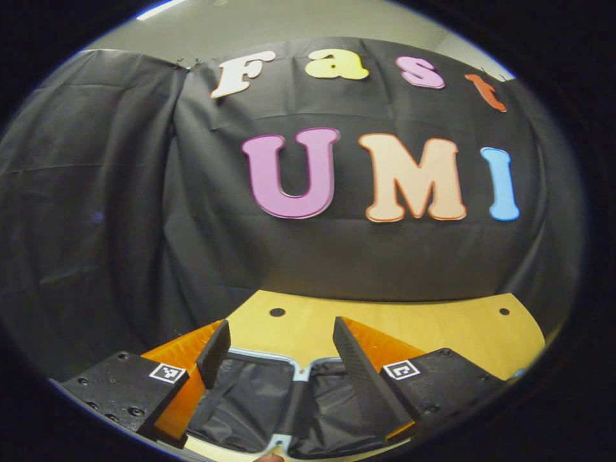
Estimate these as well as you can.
Prompt: I need to know which of pixel x=315, y=355 and pixel x=415, y=115 is farther from the camera.
Response: pixel x=415, y=115

Prompt: Estimate depth: the wooden table located at x=434, y=327. Give it in metres. No need to be exact. Digits only.
Response: 0.45

Prompt: is pixel x=349, y=326 more distant from the lens than pixel x=115, y=150
Response: no

